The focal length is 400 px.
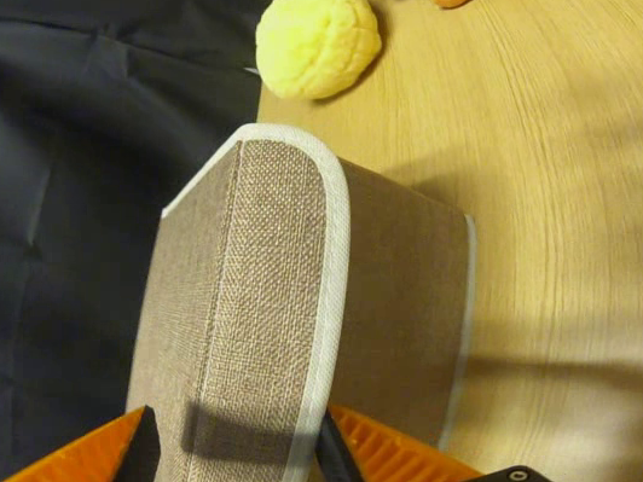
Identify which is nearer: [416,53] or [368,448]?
[368,448]

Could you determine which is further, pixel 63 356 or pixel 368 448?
pixel 63 356

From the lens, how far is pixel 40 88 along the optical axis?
726 mm

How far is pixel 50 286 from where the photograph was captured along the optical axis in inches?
29.00

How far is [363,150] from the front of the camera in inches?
17.14

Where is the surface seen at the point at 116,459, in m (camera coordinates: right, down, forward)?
(-0.054, 0.072, 0.085)

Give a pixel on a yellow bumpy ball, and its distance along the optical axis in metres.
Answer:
(317, 38), 0.397 metres

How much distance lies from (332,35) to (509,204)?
0.284 m

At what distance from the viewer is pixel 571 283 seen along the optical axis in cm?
23.0

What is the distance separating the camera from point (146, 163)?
88.7cm

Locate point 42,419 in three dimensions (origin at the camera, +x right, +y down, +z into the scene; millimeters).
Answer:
(-638, 504, 684)

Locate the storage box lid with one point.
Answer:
(247,342)

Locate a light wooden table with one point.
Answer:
(592, 161)

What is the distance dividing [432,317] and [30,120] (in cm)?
97.0

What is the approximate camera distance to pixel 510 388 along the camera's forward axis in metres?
0.243

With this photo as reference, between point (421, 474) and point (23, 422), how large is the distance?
1.008 meters

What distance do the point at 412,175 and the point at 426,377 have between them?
8.52 inches

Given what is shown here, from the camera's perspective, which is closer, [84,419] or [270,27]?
[270,27]

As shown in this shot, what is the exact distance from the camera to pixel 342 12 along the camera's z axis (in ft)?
1.252

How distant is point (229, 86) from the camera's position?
0.944m
